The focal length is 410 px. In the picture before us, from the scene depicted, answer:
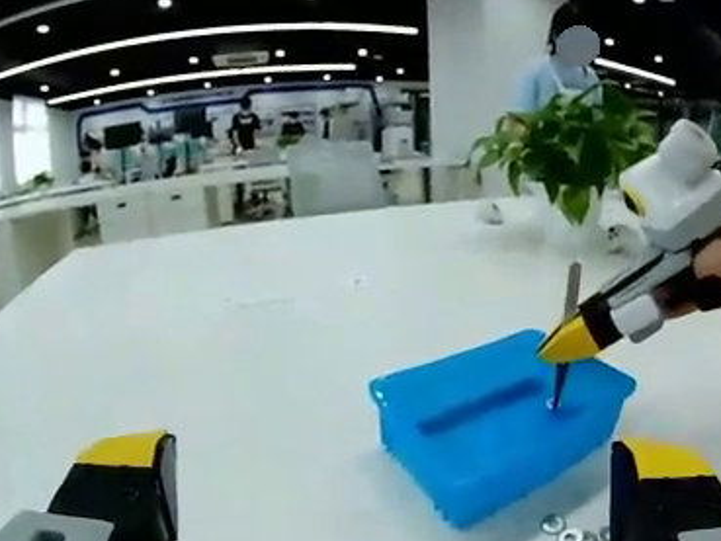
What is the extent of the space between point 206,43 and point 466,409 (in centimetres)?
563.0

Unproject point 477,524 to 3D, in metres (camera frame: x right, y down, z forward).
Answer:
(0.069, 0.160, 0.216)

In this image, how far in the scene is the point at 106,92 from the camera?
15.440ft

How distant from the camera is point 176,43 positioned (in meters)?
4.495

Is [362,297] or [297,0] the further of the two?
[297,0]

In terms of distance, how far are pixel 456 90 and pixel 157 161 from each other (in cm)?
385.7

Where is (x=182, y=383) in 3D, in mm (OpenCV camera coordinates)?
(-184, 118, 388)

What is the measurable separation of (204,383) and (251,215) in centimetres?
395.9

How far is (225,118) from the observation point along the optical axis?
4954 mm

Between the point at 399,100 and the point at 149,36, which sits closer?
the point at 149,36

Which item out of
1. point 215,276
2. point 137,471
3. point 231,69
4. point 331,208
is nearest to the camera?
point 137,471

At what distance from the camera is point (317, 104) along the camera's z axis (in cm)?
502.7

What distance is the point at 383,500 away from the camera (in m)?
0.245

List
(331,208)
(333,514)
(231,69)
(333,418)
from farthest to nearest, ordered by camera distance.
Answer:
(231,69), (331,208), (333,418), (333,514)

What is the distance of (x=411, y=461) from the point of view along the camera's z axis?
249 millimetres

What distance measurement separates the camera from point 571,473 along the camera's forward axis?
0.240 meters

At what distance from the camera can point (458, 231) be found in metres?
0.924

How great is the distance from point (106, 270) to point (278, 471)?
0.708 m

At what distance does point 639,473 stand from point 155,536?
0.351ft

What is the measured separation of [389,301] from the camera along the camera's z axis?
569mm

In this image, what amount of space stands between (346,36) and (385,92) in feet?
3.027

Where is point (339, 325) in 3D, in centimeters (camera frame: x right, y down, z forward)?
(-2.7, 6.8, 50.9)

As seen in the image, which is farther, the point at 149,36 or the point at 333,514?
the point at 149,36
